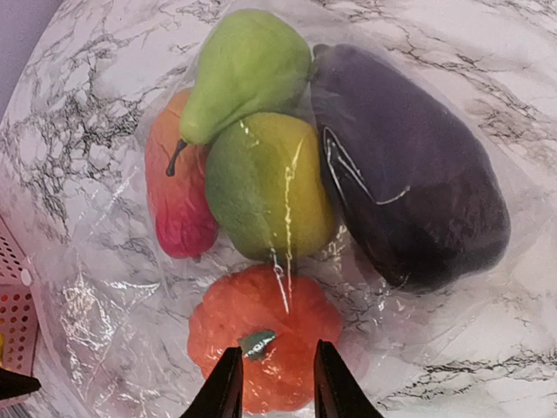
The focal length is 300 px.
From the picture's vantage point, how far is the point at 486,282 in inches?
5.51

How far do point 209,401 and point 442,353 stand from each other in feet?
0.48

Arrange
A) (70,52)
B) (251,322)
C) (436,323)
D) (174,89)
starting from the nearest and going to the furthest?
(251,322) → (436,323) → (174,89) → (70,52)

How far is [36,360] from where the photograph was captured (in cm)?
24.9

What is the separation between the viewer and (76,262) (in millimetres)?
242

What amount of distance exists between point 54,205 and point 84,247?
80 millimetres

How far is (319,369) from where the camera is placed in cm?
8.3

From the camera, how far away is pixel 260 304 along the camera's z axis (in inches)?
5.04

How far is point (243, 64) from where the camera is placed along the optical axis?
0.460 feet

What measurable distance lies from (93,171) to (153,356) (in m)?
0.18

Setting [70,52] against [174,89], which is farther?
[70,52]

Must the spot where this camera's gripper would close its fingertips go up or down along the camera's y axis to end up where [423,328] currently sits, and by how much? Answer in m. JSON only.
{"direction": "down", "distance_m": 0.019}

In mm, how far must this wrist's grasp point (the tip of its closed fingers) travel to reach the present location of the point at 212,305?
52

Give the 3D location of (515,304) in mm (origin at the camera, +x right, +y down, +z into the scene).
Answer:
(145, 58, 131)

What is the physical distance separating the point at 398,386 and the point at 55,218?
34.3cm

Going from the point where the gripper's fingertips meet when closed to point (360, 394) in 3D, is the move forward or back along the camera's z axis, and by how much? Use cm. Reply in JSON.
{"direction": "back", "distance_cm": 3.1}

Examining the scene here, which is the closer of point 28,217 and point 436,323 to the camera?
point 436,323

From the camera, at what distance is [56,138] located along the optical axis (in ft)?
0.95

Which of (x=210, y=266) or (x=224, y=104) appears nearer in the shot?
(x=224, y=104)

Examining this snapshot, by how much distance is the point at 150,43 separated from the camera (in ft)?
0.86

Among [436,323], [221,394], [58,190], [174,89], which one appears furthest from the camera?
[58,190]

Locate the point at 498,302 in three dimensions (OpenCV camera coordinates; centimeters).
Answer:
(13.3, 5.6, 13.5)

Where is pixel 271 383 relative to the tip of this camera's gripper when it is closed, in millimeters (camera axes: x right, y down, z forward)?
(-2, 28, 25)

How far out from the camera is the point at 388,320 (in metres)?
0.15

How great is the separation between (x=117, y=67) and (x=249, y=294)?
0.28 meters

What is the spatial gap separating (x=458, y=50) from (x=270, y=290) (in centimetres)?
20.2

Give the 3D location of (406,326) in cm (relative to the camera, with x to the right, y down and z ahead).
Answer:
(7.8, 6.9, 15.1)
